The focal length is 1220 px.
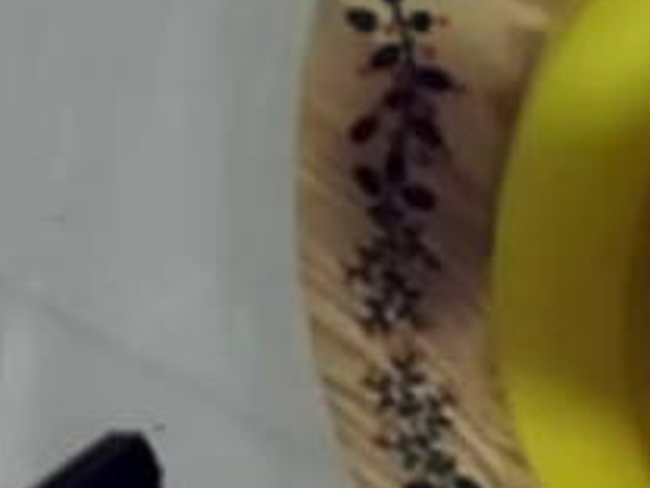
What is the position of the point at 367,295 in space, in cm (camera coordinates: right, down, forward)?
(0.9, 1.1, 26.1)

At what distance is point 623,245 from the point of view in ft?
0.677

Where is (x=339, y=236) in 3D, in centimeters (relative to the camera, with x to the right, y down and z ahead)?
(0.3, -0.2, 26.1)

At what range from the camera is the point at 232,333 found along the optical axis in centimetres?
29.6

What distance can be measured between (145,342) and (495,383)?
0.341ft

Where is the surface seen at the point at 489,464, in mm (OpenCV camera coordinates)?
(34, 47, 254)

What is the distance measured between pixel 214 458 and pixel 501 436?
88 millimetres

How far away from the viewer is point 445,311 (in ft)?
0.828

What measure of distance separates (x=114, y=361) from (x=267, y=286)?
0.193 feet

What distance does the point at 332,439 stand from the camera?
0.938 feet

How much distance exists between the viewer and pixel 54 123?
0.317m

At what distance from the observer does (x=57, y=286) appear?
1.075ft

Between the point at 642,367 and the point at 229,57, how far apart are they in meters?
0.122

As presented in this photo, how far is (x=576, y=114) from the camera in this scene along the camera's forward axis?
0.200 meters

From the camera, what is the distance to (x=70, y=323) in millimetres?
328

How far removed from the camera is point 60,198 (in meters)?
0.321

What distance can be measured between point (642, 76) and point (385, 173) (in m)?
0.071
